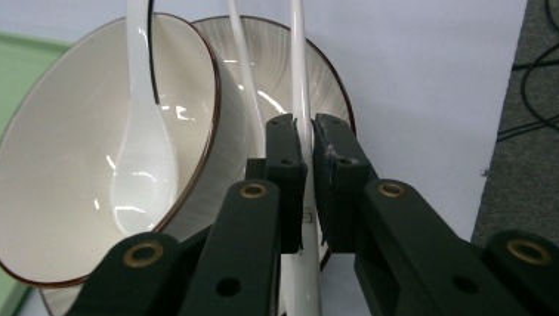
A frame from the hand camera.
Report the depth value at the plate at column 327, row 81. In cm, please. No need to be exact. ~15cm
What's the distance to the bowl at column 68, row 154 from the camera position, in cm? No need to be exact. ~16cm
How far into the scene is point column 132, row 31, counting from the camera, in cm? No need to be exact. ~14cm
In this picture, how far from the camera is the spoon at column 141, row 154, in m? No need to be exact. ~0.16m
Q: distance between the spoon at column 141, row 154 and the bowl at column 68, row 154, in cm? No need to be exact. ~4cm
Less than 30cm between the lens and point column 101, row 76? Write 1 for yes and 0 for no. 1
